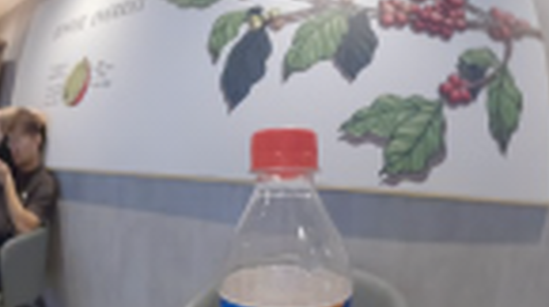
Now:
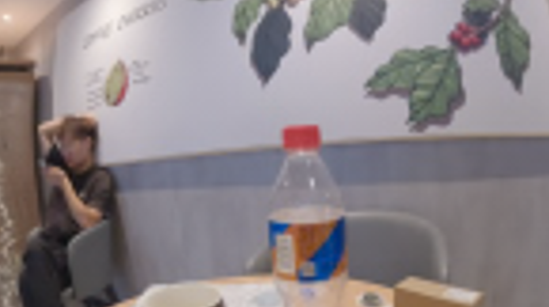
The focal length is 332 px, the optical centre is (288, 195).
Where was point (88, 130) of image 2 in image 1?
[39, 128]
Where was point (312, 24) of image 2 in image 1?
[293, 53]
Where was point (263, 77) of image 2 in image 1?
[230, 102]
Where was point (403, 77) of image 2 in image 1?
[382, 125]
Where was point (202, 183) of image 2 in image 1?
[147, 207]
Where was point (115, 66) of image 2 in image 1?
[79, 63]
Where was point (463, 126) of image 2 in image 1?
[439, 185]
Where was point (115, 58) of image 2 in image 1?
[81, 55]
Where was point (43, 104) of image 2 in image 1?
[4, 89]
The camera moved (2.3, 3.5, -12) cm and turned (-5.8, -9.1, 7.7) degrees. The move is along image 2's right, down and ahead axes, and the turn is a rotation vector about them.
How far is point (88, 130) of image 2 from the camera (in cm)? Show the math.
Match in image 1: (39, 128)
Lens distortion: too large to triangulate
Estimated depth ≈ 169.1 cm
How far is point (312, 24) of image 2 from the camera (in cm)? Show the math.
Match in image 1: (293, 53)
Lens distortion: too large to triangulate
Estimated depth ≈ 119.1 cm
